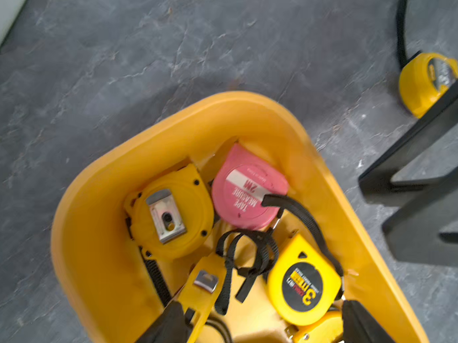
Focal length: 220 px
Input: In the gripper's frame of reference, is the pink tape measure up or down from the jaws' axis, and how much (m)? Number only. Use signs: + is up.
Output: 0.013
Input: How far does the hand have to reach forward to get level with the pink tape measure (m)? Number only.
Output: 0.103
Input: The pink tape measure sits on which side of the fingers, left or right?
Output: left
